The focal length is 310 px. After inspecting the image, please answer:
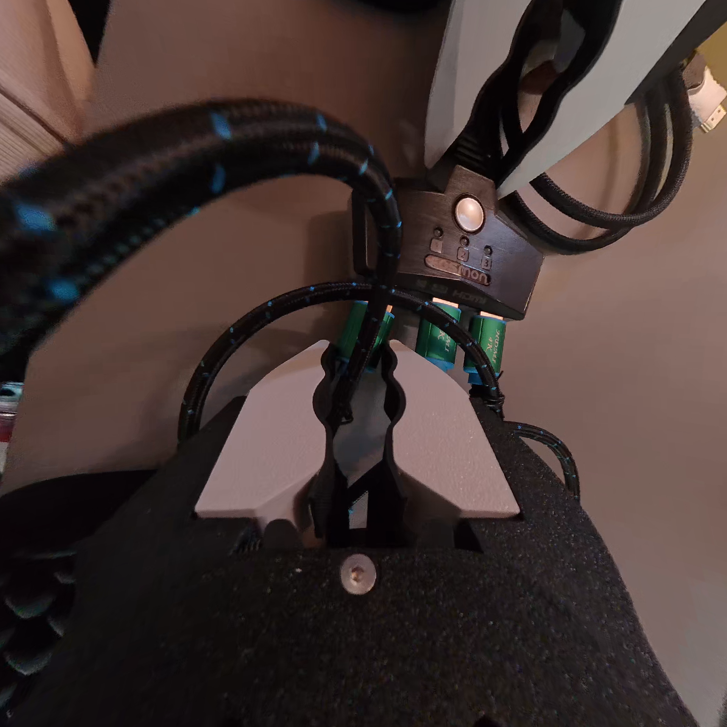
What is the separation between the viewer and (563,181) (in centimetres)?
18.1

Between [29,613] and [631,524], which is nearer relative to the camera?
[29,613]

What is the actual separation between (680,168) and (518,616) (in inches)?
10.34

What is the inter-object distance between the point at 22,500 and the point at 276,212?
152mm

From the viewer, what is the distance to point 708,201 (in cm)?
21.6

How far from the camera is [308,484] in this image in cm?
6.9

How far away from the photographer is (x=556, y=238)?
0.577 feet

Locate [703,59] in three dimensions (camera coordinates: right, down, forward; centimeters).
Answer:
(21.6, -19.3, 19.4)

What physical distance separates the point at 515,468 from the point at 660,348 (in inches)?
9.06

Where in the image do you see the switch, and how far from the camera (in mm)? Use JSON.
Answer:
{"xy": [464, 251], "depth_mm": 132}

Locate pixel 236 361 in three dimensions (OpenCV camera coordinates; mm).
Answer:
(-58, -1, 140)

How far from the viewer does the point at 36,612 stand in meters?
0.109

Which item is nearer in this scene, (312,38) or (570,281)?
(312,38)

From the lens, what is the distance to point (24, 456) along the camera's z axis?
121 mm

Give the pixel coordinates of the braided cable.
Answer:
[197,157]

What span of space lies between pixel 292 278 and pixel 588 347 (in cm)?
19.1

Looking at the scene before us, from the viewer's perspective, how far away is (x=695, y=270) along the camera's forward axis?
0.220m

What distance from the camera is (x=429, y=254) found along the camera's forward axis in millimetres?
127
